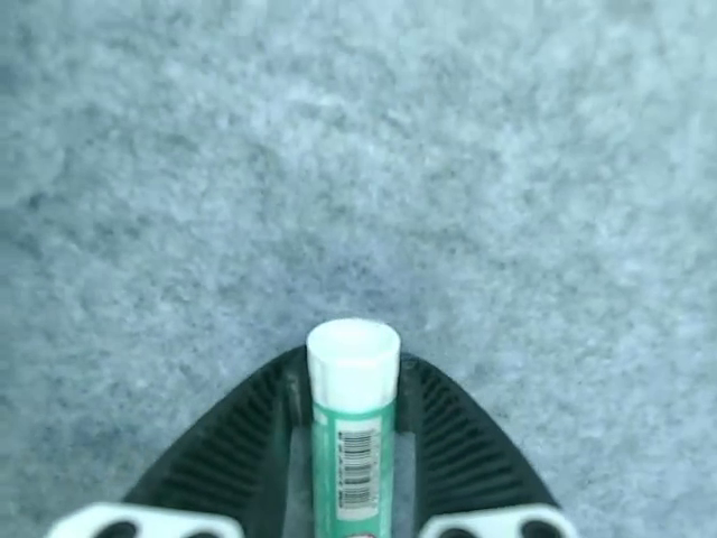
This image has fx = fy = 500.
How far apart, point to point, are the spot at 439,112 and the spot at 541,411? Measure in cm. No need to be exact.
8 cm.

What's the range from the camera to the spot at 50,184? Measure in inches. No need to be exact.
4 in.

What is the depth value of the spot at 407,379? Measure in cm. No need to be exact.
11 cm.

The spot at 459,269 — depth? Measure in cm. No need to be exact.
11 cm.

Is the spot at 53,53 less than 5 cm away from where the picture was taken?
Nope.

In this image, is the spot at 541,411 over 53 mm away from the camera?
Yep.

